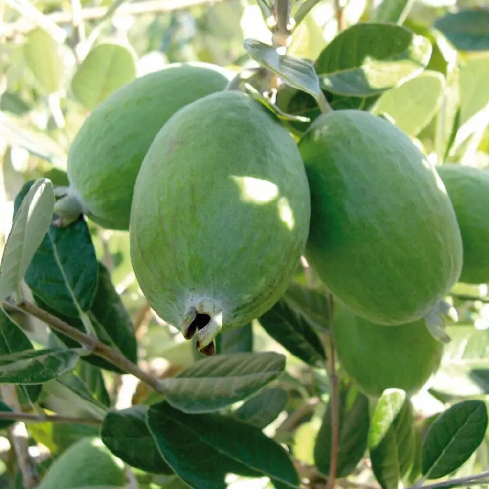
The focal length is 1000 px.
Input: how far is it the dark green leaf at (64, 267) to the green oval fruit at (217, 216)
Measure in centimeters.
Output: Just about 8.4 centimeters.
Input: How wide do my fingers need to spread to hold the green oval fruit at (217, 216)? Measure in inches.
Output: Best guess: 1.8 inches.
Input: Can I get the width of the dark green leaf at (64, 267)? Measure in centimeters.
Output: The dark green leaf at (64, 267): about 2.3 centimeters.
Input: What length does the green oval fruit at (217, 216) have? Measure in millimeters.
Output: Approximately 68 millimeters.
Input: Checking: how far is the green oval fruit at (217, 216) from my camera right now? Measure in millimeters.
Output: Around 258 millimeters.
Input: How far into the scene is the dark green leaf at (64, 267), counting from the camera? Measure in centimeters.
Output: Close to 32.3 centimeters.
